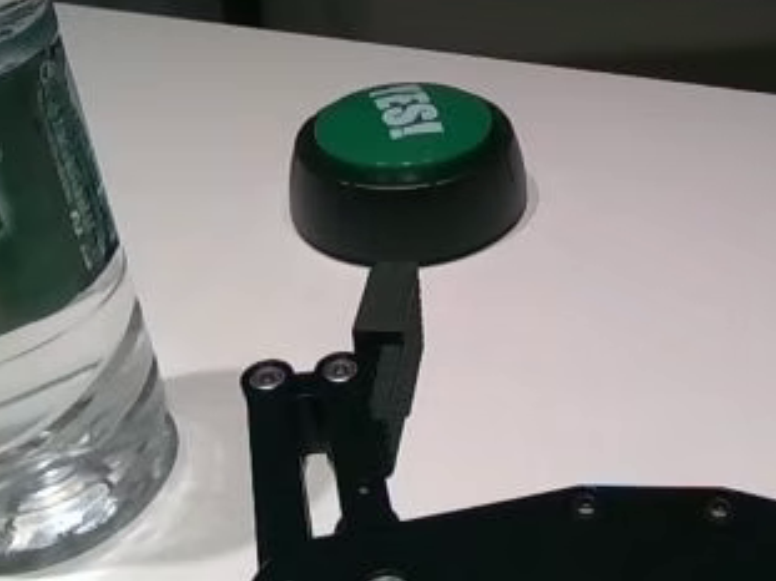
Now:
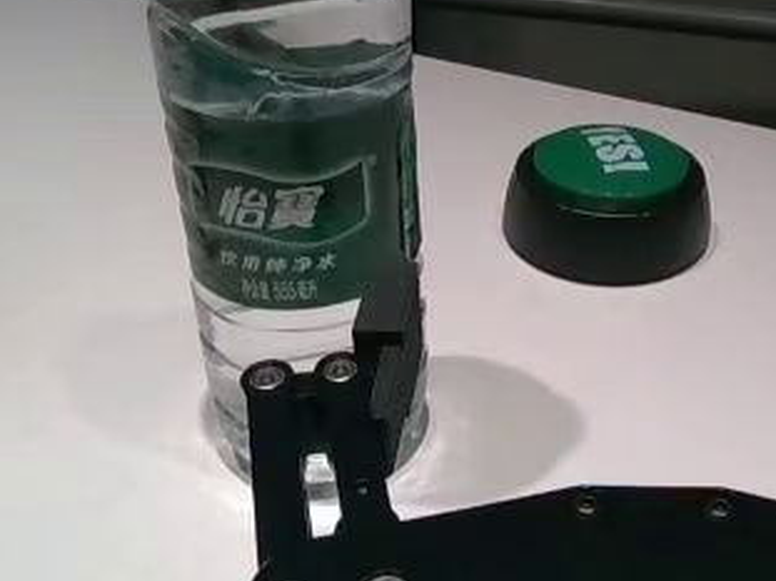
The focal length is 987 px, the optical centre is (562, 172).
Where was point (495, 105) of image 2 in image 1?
[302, 74]
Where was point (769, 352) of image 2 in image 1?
[586, 327]
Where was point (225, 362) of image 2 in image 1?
out of view
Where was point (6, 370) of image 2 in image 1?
out of view
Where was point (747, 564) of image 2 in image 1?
on the gripper
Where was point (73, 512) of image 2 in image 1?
out of view
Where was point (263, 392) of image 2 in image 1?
on the gripper
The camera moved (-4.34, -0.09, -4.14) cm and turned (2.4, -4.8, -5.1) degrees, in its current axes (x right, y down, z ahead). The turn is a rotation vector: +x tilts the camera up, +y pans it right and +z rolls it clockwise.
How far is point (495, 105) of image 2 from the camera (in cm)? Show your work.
In image 1: (302, 74)
Lens distortion: small
Without the rotation = (302, 74) rotated by (-2.4, 4.8, 5.1) degrees = (397, 98)
Parallax in x = 397 - 495 = -98 px
Pixels from centre = 397 - 562 = -165 px
Depth = (focal length × move right - pixels from centre × move ahead) / parallax = (987 × (-4.34) - (-165) × (-4.14)) / (-98) = (-4283.58 - 683.1) / (-98) = -4966.68 / (-98) = 50.7 cm
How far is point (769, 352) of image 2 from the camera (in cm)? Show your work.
In image 1: (586, 327)
Lens distortion: small
Without the rotation = (586, 327) rotated by (-2.4, 4.8, 5.1) degrees = (654, 376)
Parallax in x = 654 - 769 = -115 px
Pixels from centre = 654 - 562 = 92 px
Depth = (focal length × move right - pixels from centre × move ahead) / parallax = (987 × (-4.34) - 92 × (-4.14)) / (-115) = (-4283.58 - (-380.88)) / (-115) = -3902.7 / (-115) = 33.9 cm
